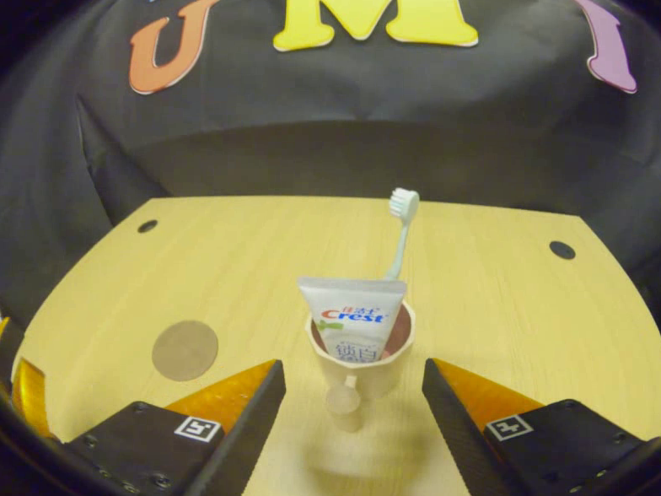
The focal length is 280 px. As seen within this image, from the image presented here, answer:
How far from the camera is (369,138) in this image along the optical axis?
437 millimetres

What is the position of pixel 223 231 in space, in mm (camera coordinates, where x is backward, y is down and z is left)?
(-464, -36, 187)

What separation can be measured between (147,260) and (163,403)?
1.003ft

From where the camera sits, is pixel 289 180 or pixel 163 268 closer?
pixel 163 268

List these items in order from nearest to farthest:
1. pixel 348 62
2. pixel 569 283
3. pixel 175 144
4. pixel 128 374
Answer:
1. pixel 128 374
2. pixel 569 283
3. pixel 348 62
4. pixel 175 144

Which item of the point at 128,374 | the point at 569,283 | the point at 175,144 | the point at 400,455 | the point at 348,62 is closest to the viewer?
the point at 400,455

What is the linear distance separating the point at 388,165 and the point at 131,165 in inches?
26.01

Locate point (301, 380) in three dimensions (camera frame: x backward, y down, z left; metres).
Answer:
(-0.231, 0.138, 0.029)

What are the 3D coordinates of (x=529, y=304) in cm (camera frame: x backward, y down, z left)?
(-26.7, 7.3, -24.0)

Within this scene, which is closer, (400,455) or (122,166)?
(400,455)

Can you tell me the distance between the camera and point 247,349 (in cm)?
26.4

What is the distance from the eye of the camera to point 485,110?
1.152 ft

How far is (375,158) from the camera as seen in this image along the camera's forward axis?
0.460 m

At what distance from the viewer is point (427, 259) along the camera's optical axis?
0.356 meters

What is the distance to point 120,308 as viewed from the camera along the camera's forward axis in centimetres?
32.5

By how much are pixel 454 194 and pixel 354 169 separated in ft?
0.629

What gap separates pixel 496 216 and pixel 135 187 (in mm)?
877

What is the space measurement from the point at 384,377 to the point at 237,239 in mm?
349

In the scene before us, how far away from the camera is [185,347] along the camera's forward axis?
10.51 inches

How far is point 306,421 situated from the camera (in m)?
0.195

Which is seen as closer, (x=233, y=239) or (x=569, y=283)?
(x=569, y=283)

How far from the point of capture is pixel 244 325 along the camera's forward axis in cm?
29.3
